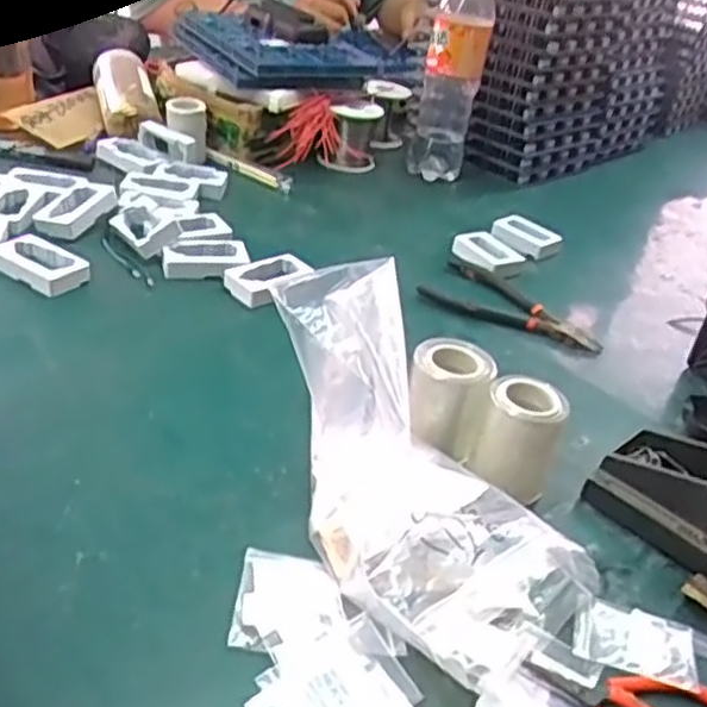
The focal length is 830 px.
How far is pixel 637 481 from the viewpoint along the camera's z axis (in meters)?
0.509

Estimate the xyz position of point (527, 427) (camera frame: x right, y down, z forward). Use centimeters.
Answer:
(10.0, 4.2, 47.8)

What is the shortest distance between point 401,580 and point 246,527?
129 mm

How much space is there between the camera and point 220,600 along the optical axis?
412 millimetres

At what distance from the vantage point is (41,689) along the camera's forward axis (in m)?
0.361

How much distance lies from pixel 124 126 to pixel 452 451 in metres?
0.534

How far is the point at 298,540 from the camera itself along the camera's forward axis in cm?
45.1

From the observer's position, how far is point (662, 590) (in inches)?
18.36

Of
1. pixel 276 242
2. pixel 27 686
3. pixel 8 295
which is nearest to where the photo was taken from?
pixel 27 686

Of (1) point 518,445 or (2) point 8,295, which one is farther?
(2) point 8,295

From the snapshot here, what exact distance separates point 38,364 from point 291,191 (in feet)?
1.233

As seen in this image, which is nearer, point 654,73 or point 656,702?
point 656,702

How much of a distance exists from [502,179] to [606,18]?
8.82 inches

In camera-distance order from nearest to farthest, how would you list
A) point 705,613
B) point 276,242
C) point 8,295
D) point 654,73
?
point 705,613, point 8,295, point 276,242, point 654,73

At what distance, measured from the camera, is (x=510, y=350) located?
64.4cm

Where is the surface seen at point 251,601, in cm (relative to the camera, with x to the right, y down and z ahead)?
(-5.0, 12.2, 41.1)

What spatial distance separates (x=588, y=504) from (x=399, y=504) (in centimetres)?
14.1

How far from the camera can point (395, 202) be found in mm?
914

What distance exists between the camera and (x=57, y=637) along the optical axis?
0.384 metres

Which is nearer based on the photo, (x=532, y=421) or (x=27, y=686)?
(x=27, y=686)

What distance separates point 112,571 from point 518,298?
43.3cm

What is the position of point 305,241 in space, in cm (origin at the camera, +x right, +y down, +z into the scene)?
(-4.4, -10.3, 76.0)

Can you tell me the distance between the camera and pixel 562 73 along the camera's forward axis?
96.9cm
